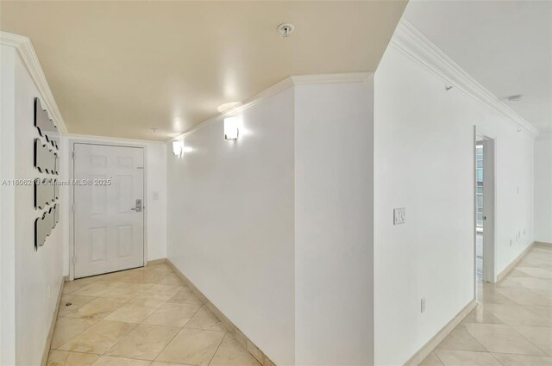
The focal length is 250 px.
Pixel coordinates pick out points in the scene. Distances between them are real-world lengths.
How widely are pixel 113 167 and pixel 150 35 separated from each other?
3537 mm

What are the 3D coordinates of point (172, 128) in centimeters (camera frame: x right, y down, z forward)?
(-142, -74, 343)

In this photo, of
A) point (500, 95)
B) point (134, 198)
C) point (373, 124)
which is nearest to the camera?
point (373, 124)

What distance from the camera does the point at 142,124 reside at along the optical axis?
3.17 meters

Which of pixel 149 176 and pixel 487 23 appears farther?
pixel 149 176

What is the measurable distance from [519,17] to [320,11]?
5.25 feet

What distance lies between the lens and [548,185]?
5430 millimetres

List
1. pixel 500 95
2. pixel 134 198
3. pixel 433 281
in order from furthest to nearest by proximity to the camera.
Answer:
pixel 134 198, pixel 500 95, pixel 433 281

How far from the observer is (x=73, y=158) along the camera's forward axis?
12.3ft

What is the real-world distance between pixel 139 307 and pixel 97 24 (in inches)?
118

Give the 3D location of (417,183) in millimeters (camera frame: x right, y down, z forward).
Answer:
(1145, 0, 2018)

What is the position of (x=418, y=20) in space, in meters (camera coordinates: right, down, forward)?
(0.93, -1.06, 1.63)

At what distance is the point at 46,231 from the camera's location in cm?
203

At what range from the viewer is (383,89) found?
173cm

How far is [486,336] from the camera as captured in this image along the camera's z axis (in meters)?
2.38

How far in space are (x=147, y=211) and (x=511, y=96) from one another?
5.57m

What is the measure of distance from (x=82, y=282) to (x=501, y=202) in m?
6.24

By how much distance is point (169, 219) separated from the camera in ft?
14.4

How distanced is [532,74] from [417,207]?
2.04 metres

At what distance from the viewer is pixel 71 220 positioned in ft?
12.3

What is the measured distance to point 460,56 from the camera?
2117 millimetres

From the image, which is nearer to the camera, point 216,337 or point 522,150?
point 216,337

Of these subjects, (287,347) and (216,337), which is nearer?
(287,347)
